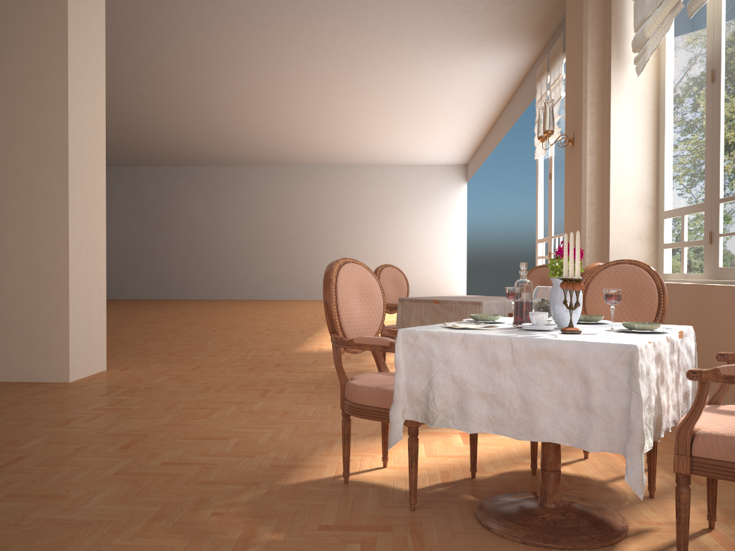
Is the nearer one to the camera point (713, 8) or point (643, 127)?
point (713, 8)

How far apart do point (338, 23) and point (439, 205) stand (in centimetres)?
1147

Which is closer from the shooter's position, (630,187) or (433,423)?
(433,423)

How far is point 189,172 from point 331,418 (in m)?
17.3

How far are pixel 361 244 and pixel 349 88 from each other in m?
8.55

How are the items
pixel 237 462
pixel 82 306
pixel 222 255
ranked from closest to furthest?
pixel 237 462, pixel 82 306, pixel 222 255

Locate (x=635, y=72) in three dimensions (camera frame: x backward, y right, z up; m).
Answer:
(-4.98, 2.00, 1.51)

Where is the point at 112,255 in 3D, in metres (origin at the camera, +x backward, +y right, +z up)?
(-20.03, -7.71, 0.61)

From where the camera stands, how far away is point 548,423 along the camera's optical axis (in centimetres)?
193

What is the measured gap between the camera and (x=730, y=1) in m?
3.93

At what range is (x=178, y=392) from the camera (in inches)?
187

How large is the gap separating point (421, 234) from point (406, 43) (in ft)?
35.0

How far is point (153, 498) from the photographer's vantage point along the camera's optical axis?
8.29ft

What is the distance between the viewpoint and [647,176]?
16.3ft

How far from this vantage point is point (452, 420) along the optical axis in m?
2.12

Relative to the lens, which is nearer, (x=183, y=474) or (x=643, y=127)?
(x=183, y=474)

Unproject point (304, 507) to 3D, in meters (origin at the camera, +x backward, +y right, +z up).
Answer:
(-2.44, -0.23, -0.86)

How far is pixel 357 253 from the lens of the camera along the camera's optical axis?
19705 mm

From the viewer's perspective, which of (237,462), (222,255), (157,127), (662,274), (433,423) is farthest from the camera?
(222,255)

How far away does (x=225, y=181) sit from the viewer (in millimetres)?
19856

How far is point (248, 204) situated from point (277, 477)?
17.6 meters

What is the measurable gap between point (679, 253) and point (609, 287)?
6.14ft

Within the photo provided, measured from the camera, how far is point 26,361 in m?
5.15
